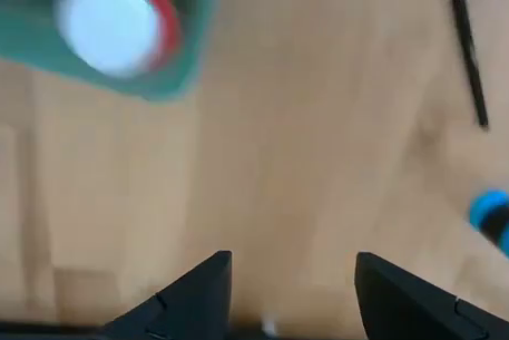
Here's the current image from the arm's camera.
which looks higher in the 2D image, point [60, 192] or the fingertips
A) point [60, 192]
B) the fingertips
A
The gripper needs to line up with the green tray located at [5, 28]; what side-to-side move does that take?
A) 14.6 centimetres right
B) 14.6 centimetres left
B
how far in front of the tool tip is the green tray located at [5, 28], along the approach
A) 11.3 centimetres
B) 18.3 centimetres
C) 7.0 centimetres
A
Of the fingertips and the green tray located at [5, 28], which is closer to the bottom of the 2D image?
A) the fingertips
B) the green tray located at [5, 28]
A
